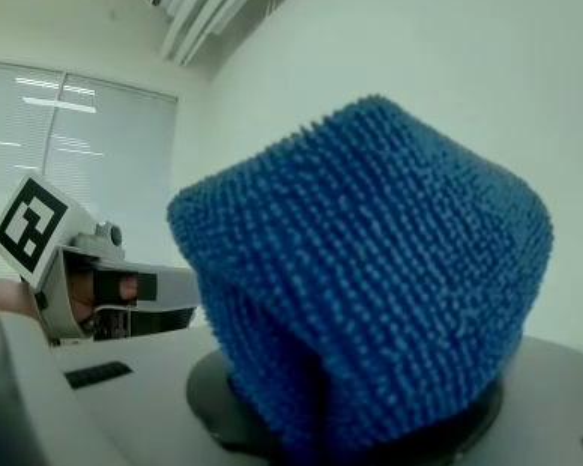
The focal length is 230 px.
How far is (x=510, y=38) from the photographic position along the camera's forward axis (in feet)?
0.91

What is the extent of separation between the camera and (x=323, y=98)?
827 mm

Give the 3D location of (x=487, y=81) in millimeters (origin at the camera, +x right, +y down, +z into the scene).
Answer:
(501, -380, 362)

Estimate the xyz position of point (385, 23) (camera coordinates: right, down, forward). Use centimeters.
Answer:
(30.9, -75.8, 55.6)

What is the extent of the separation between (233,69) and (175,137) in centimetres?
79.6

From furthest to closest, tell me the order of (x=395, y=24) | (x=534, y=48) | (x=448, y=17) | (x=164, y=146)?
1. (x=164, y=146)
2. (x=395, y=24)
3. (x=448, y=17)
4. (x=534, y=48)

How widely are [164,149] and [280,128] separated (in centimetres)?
133.9

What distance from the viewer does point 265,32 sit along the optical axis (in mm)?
1199

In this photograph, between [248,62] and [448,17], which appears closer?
[448,17]

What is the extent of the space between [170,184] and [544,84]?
2.35m

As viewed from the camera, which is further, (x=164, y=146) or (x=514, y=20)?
(x=164, y=146)

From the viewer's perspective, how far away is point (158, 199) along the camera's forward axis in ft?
6.14

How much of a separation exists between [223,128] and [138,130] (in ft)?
2.59

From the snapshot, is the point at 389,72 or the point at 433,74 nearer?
the point at 433,74

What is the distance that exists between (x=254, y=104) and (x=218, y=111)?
0.64 metres

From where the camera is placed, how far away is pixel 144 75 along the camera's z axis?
163.6 cm

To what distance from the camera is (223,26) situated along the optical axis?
1.44m

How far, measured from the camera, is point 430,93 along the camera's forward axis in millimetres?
494

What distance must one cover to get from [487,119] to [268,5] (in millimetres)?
1761

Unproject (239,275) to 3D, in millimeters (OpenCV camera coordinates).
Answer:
(-12, 10, 52)

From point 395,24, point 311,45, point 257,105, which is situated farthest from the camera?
point 257,105

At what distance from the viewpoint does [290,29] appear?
0.98 meters

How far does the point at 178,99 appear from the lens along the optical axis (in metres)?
1.84
